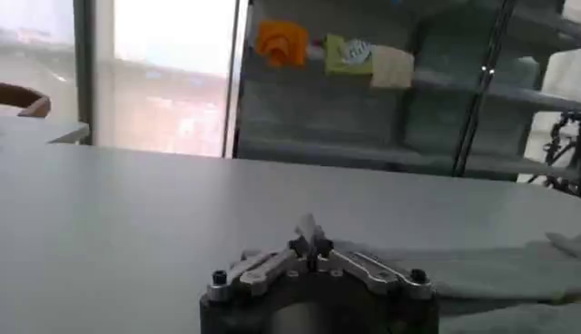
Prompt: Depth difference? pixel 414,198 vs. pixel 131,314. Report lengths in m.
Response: 0.332 m

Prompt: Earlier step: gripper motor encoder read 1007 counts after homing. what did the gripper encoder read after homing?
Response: 1007 counts

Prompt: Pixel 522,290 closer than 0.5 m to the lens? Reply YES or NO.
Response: YES

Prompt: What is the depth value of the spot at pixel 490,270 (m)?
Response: 0.320 m

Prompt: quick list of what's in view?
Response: A gripper, a pale table with grey fabric on it, shelves with orange, yellow-green and beige items, a bright window and part of a chair.

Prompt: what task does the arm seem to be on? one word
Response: Folding

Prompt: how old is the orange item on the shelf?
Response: Can't tell its age from a photo.

